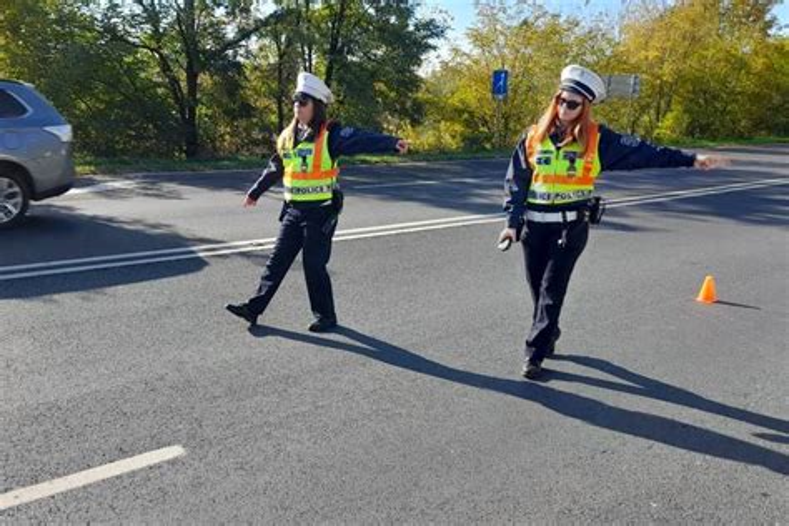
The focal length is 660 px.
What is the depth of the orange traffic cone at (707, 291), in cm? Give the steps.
Edges: (707, 275), (707, 303)
Real size ≈ 25.2 cm
Size in pixels = 303 - 275 = 28 px
Distance = focal length · real size / size in pixels = 660 · 25.2 / 28 = 594.0 cm
